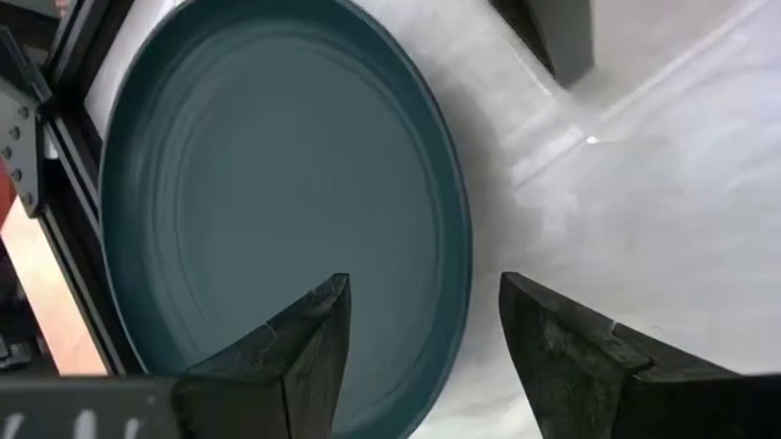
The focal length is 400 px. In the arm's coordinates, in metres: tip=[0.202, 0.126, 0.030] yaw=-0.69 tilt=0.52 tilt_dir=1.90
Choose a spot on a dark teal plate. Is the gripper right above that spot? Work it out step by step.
Dark teal plate: at (270, 183)
Spot straight below the gripper: (458, 273)
Offset right in the image ≈ -0.094 m
Offset up in the image ≈ 0.032 m
Image right, in the arm's axes = (cos(yaw), sin(yaw)) = (cos(-0.69), sin(-0.69)) = (0.771, -0.637)
Image up, in the arm's axes = (-sin(yaw), cos(yaw)) = (0.637, 0.771)
Move = offset right × image right + offset up × image up = -0.094 × (0.771, -0.637) + 0.032 × (0.637, 0.771) = (-0.052, 0.085) m
Target = tip + move = (0.202, 0.126) + (-0.052, 0.085) = (0.150, 0.211) m
Length of the move = √((-0.052)² + 0.085²) = 0.100 m
Lined up (within 0.02 m)? 0.100 ≥ 0.02, so no
